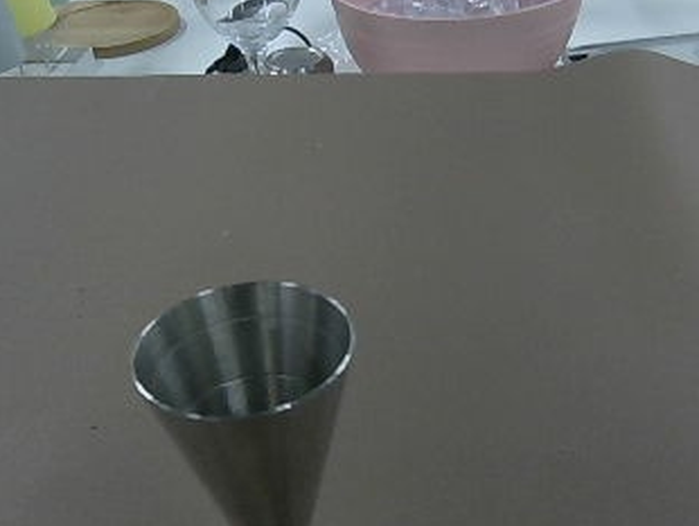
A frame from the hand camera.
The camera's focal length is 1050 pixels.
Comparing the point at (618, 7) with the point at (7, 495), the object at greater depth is the point at (618, 7).
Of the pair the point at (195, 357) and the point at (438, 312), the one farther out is the point at (438, 312).
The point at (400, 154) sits 538 millimeters from the camera.
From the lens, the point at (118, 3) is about 1075 millimeters away.
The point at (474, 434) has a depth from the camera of 360 millimeters.
